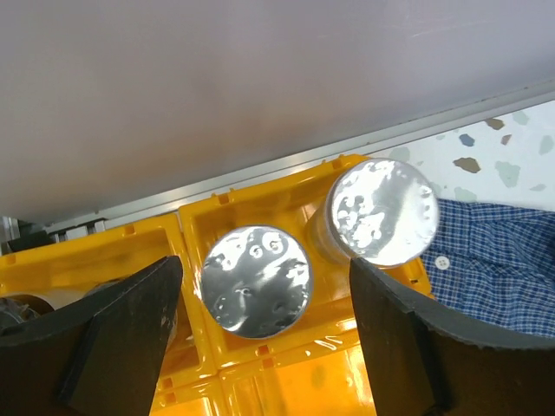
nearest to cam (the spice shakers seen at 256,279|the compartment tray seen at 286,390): The spice shakers
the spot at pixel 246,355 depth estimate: 23.2 cm
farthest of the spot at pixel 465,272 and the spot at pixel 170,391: The spot at pixel 465,272
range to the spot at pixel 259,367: 23.2 cm
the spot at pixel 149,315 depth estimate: 11.3 cm
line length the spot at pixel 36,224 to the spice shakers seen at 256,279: 30.7 cm
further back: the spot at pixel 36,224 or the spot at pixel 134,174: The spot at pixel 36,224
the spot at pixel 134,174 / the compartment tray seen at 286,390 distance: 23.7 cm
